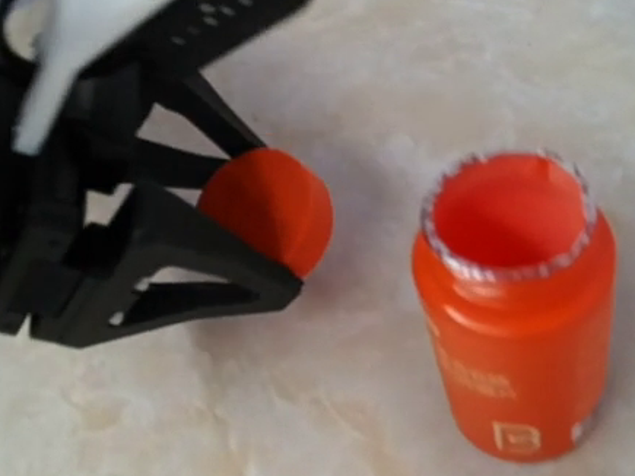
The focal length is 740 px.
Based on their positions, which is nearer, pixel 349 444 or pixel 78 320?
pixel 78 320

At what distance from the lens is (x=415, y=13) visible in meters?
0.404

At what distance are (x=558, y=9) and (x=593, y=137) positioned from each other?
9.8 cm

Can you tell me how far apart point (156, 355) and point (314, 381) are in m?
0.070

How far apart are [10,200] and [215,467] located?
0.122 m

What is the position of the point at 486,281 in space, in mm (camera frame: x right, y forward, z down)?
(38, 167, 10)

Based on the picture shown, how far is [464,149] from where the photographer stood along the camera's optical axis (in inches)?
13.02

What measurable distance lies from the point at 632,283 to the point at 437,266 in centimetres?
12.5

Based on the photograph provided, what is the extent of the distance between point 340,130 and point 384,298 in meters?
0.102

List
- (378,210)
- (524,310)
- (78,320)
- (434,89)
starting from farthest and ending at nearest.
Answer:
(434,89) → (378,210) → (78,320) → (524,310)

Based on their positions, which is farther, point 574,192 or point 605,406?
point 605,406

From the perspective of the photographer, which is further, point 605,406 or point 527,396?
point 605,406

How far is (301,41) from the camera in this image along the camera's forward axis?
0.413m

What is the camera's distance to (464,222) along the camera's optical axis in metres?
0.192

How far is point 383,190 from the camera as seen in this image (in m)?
0.328

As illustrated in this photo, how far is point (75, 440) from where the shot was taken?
0.286 metres

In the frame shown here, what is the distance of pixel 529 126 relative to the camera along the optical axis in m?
0.330

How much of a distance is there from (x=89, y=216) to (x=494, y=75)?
213mm

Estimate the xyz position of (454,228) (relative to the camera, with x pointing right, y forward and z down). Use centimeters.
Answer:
(3.5, 18.9, -0.2)

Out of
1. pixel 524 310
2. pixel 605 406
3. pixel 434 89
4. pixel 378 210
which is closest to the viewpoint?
pixel 524 310

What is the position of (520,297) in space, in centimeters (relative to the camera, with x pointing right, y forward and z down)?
(4.7, 16.8, 1.3)

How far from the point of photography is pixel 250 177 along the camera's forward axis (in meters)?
0.271

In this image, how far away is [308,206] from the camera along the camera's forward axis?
0.257 m
